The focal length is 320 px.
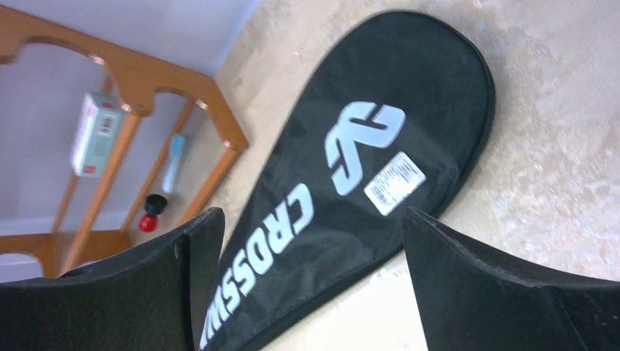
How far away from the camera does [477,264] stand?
0.267 feet

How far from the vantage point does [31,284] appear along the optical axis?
2.05 inches

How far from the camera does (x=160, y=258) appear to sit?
0.288 feet

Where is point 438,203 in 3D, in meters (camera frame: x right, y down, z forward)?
(0.110, 0.021, 0.285)

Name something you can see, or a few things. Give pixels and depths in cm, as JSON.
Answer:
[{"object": "bag", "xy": [366, 146], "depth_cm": 33.1}]

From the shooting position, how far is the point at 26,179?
0.578 metres

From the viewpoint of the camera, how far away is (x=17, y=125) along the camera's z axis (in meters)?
0.495

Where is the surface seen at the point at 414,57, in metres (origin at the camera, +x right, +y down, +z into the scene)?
(0.092, -0.115, 0.296)

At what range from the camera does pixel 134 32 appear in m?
0.467

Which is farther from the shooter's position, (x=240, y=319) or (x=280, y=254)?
(x=240, y=319)

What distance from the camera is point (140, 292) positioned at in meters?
0.077

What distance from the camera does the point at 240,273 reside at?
442mm

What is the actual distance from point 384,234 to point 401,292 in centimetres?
6.3

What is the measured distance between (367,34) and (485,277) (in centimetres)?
31.1

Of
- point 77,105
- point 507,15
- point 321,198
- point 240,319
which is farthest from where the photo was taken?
point 77,105

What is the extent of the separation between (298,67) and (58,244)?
0.620 meters

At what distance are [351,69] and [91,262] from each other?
0.706m

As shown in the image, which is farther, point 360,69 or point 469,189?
point 360,69
